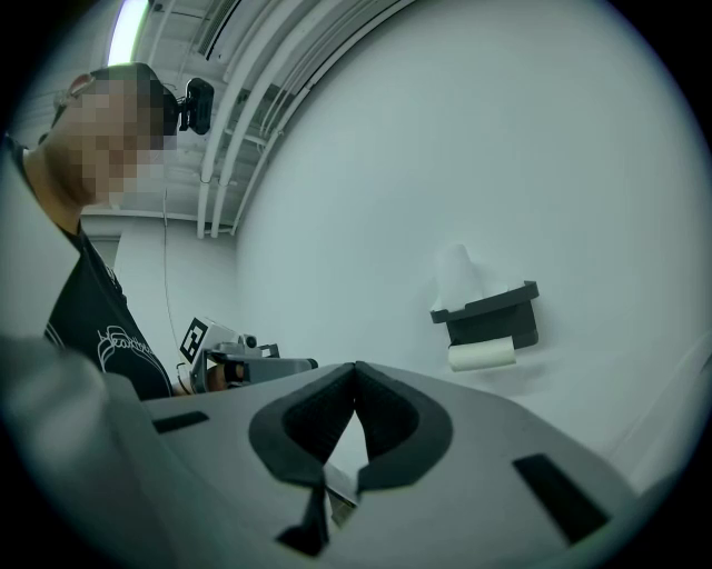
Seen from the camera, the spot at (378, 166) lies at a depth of 45 cm.
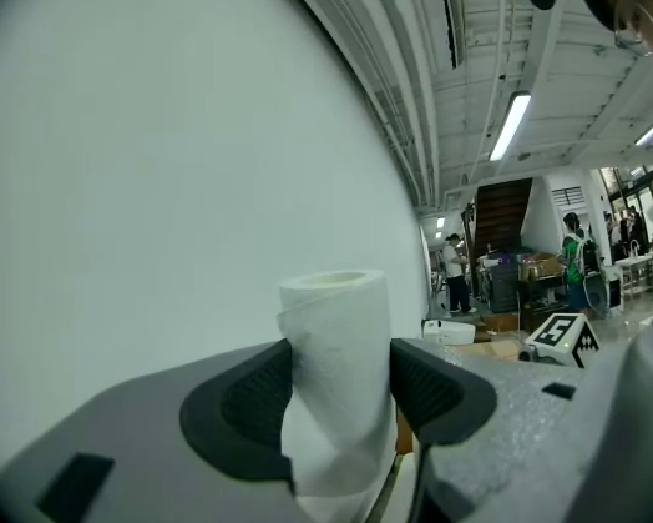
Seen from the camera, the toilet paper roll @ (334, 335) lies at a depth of 8 cm.
